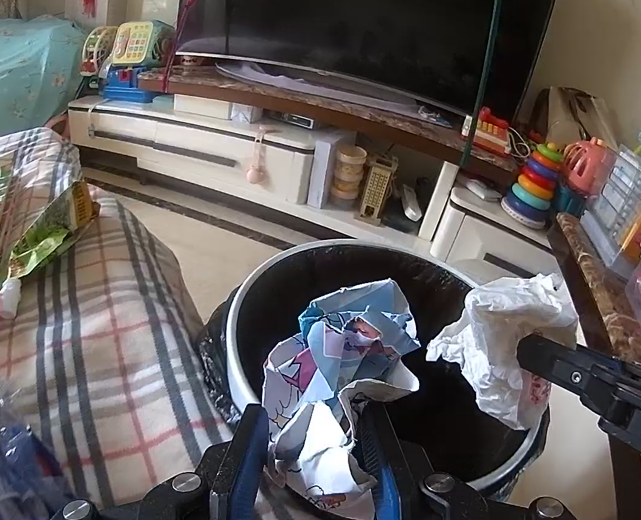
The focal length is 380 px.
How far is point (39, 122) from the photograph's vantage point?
1.210m

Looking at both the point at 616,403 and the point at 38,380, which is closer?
the point at 616,403

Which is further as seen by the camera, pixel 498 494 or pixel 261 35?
pixel 261 35

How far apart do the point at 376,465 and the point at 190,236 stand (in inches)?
45.46

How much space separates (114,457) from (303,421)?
0.385 feet

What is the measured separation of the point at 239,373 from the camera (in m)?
0.169

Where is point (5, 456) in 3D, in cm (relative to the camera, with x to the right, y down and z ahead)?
(-12.0, 6.8, 8.9)

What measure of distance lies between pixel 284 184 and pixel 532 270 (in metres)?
0.775

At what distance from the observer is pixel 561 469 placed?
17.37 inches

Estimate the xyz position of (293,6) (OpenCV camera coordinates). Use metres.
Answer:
(-0.081, -0.857, 1.044)

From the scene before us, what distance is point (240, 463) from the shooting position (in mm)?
78

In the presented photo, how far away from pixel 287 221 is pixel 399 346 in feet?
3.680

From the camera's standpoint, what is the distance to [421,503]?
6.5cm

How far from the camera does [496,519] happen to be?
0.060 m

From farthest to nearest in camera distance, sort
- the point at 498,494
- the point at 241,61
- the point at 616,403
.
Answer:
the point at 241,61 → the point at 498,494 → the point at 616,403

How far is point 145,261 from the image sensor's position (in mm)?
272

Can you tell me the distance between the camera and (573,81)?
0.954 meters

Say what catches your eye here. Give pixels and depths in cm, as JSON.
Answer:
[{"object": "round black-lined white-rimmed bin", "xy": [360, 260], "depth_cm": 29.4}, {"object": "crumpled blue-and-white printed wrapper", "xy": [342, 357], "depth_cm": 11.4}]
